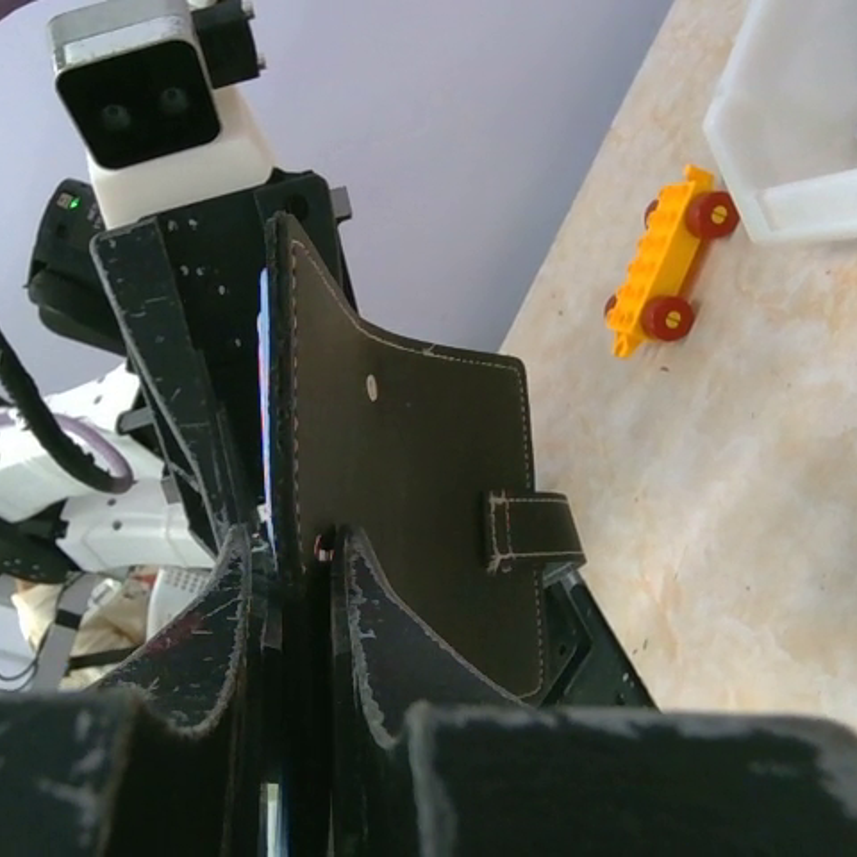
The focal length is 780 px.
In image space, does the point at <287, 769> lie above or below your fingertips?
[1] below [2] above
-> [1] below
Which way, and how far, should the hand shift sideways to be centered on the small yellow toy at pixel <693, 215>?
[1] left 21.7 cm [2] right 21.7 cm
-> [2] right 21.7 cm
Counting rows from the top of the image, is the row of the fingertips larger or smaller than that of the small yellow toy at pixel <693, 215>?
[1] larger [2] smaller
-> [1] larger
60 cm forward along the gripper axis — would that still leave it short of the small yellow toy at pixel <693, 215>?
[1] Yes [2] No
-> [2] No
